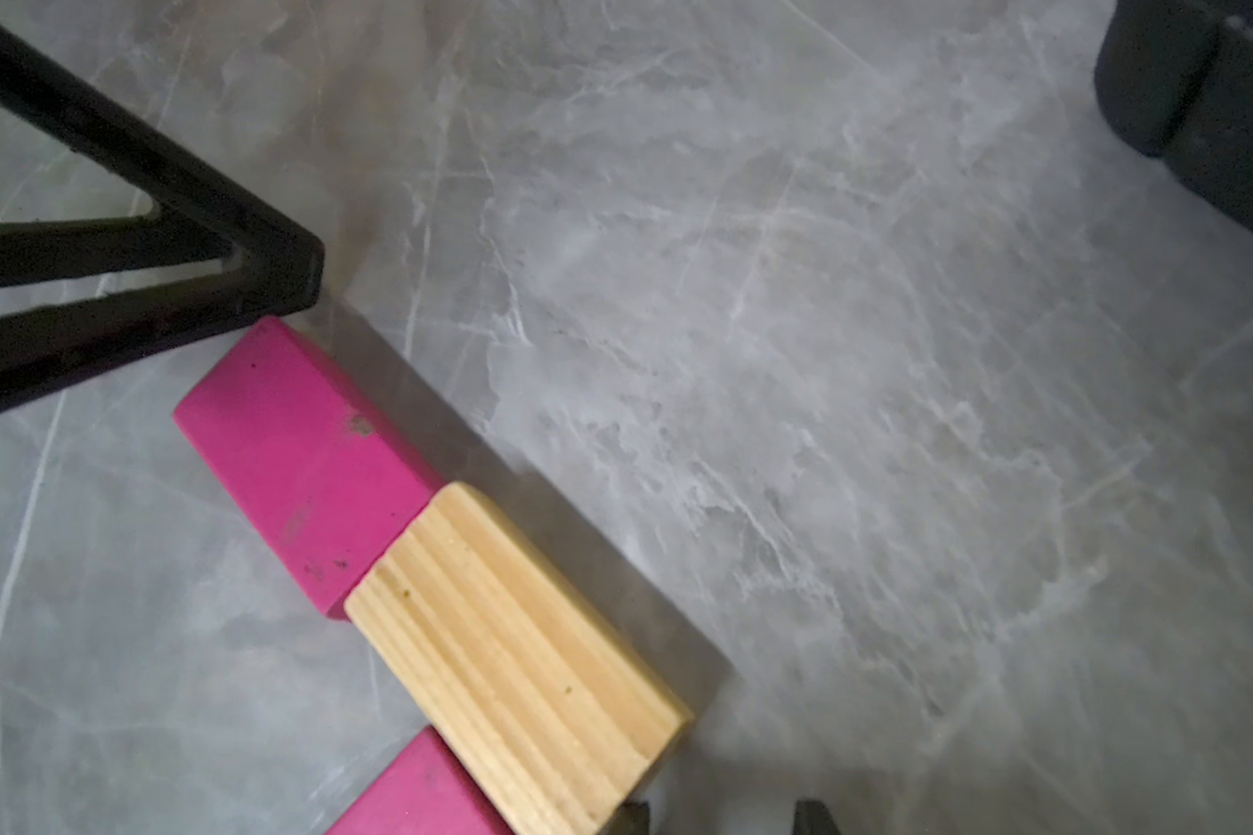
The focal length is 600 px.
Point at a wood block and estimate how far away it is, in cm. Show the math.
Pixel: (516, 673)
Edges: (388, 548), (626, 798)
Size in the image = sqrt((626 - 388)**2 + (798 - 548)**2) = 345 px
Real size ~ 5.9 cm
Distance from the camera = focal length * real size / size in the image = 600 * 5.9 / 345 = 10.3 cm
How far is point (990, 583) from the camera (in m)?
0.105
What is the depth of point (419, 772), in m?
0.097
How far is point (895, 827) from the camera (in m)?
0.098
